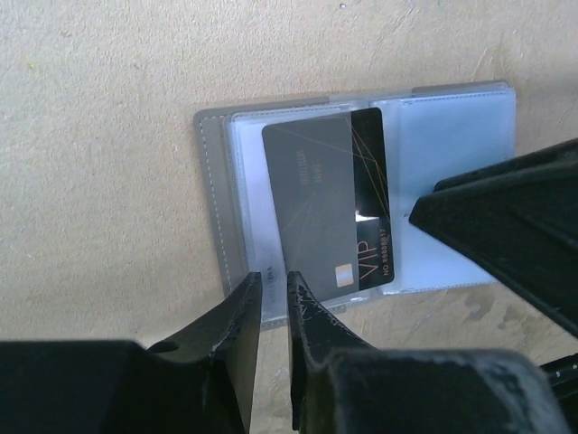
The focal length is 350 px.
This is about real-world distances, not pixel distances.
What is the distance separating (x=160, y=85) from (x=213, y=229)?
2.45 inches

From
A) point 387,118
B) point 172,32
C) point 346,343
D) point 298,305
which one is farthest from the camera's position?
point 387,118

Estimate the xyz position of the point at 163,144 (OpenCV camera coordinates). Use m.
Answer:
(-0.053, -0.031, 0.143)

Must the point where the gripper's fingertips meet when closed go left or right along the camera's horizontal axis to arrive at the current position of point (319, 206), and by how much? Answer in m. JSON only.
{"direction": "right", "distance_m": 0.020}

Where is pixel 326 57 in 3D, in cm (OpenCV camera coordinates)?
(1.4, -7.1, 15.3)

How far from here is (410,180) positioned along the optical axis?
0.165 meters

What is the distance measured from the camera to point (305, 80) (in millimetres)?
153

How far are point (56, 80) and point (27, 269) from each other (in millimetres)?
75

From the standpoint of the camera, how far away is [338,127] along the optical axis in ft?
0.495

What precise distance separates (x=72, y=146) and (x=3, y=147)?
0.023 metres

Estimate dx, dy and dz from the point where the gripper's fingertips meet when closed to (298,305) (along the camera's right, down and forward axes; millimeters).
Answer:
(10, 0, -46)

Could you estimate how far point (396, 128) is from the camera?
159 millimetres

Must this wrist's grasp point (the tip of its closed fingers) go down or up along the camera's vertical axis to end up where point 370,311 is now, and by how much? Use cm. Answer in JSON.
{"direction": "down", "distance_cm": 2.5}

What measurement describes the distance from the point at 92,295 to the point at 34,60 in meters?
0.093

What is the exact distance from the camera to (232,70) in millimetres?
144

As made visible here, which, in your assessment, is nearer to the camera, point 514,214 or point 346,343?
point 346,343

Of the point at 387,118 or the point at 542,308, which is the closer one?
the point at 542,308

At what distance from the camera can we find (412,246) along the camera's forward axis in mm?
174

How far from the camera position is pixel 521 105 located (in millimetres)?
187

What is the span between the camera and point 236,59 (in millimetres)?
143

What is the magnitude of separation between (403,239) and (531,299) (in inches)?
2.52

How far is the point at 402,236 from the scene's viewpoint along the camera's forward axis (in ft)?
0.563

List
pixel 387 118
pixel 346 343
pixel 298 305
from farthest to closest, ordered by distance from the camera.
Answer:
pixel 387 118
pixel 298 305
pixel 346 343

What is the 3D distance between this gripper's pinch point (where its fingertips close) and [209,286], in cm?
3.4

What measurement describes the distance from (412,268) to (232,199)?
0.315ft

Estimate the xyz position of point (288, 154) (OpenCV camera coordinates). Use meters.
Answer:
(-0.002, -0.028, 0.148)
